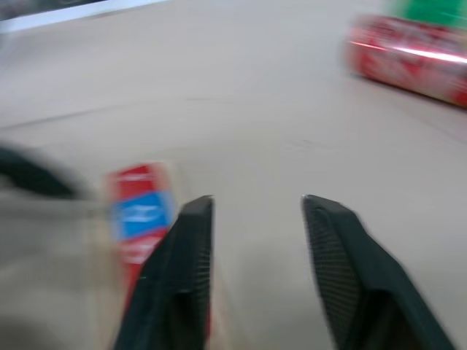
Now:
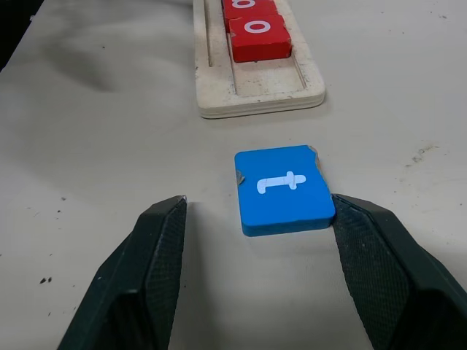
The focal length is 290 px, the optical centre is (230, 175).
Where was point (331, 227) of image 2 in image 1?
moved
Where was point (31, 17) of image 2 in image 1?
out of view
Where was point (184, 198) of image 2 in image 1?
on the gripper
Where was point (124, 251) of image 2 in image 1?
on the gripper
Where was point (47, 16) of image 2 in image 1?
out of view
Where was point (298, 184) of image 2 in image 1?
out of view
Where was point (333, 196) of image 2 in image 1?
on the gripper
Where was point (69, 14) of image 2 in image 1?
out of view
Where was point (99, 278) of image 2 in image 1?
on the gripper
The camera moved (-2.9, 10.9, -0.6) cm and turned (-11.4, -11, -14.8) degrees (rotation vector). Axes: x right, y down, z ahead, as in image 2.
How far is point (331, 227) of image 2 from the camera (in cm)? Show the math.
In image 1: it moved, so can't triangulate
Estimated depth ≈ 9.8 cm
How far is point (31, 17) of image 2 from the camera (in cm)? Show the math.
In image 1: out of view, so can't triangulate
Estimated depth ≈ 19.4 cm
